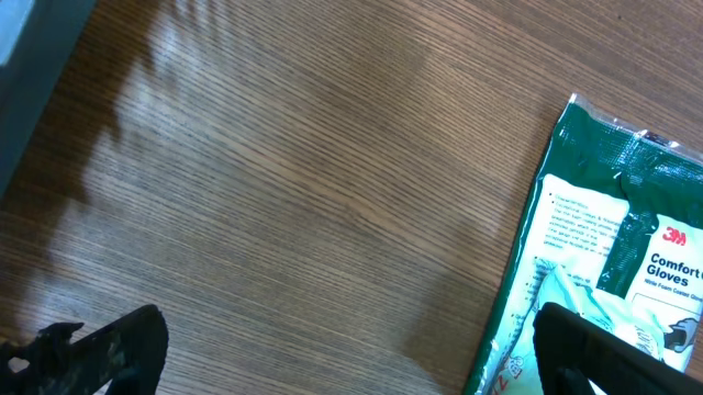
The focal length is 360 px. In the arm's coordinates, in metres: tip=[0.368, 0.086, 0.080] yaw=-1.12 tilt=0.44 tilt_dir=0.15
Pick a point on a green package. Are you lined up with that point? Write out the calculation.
Green package: at (611, 223)
Going straight down, the gripper lands at: (326, 255)
Error right in the picture ≈ 0.163 m
Error up in the picture ≈ 0.017 m
Picture right, in the arm's axes = (cos(yaw), sin(yaw)) = (cos(-1.12), sin(-1.12)) = (0.436, -0.900)
Picture up, in the arm's axes = (-sin(yaw), cos(yaw)) = (0.900, 0.436)
Move = error right × picture right + error up × picture up = 0.163 × (0.436, -0.900) + 0.017 × (0.900, 0.436) = (0.086, -0.139) m
Goal = tip + move = (0.368, 0.086) + (0.086, -0.139) = (0.454, -0.053) m
Distance to move = √(0.086² + (-0.139)²) = 0.163 m
Lined up (within 0.02 m)? 0.163 ≥ 0.02, so no
